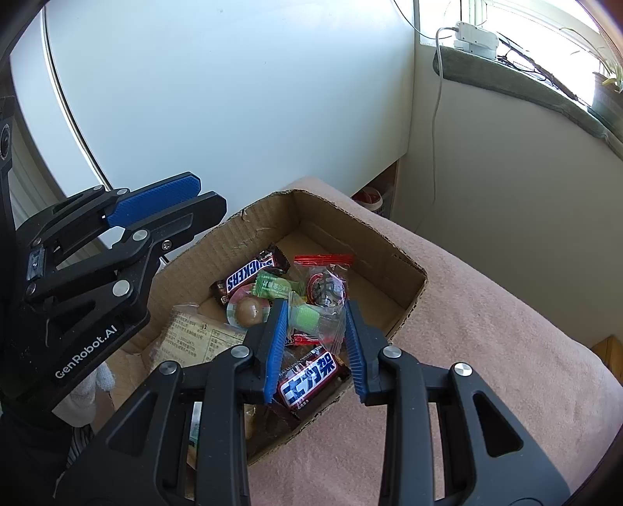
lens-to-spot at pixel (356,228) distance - 20 centimetres
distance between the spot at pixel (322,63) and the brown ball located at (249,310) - 32 centimetres
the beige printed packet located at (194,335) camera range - 16 centimetres
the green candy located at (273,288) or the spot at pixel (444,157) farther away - The spot at pixel (444,157)
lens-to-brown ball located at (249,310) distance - 20 centimetres
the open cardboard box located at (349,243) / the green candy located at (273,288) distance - 8 centimetres
